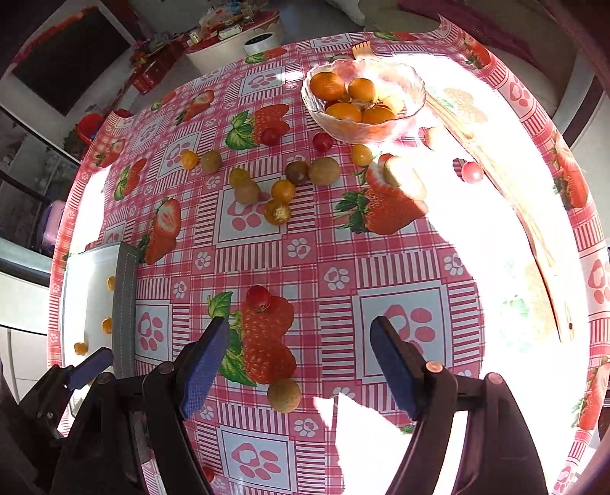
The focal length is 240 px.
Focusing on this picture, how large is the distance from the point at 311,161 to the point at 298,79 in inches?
6.72

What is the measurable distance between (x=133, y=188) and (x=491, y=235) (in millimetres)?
466

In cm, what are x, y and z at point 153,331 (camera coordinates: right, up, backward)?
(-15.9, -7.7, -21.2)

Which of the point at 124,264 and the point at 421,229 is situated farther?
the point at 124,264

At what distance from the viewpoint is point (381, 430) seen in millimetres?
137

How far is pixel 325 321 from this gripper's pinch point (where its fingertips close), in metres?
0.048

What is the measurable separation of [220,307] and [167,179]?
0.199 metres

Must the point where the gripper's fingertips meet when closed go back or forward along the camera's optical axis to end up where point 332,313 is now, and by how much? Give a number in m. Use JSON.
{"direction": "forward", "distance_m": 0.043}

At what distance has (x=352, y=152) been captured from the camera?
0.625ft

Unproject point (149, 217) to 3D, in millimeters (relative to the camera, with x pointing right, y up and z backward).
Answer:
(-198, 56, -261)

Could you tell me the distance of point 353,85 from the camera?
0.194 metres

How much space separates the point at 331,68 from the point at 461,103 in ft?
0.553

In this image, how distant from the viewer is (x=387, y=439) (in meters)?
0.133

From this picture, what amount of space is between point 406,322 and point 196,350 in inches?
5.57

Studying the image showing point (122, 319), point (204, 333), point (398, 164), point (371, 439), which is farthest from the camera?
point (122, 319)

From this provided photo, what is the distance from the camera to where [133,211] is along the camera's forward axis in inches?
10.96

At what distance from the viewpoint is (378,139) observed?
0.579ft

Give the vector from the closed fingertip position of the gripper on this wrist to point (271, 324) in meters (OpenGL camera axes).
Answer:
(-0.023, -0.015, -0.054)

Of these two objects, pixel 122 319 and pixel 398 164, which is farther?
pixel 122 319

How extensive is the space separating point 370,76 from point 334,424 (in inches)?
13.64

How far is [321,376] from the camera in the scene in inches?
6.35

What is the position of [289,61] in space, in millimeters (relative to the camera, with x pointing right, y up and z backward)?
(-17, 333, -287)

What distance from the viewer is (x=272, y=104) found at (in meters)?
0.258

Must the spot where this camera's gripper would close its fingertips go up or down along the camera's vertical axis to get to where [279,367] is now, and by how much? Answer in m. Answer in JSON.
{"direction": "down", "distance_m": 0.048}

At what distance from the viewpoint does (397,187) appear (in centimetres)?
18.5

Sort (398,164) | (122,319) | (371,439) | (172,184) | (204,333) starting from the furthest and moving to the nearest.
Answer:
1. (172,184)
2. (122,319)
3. (398,164)
4. (371,439)
5. (204,333)

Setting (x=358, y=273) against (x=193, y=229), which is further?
(x=193, y=229)
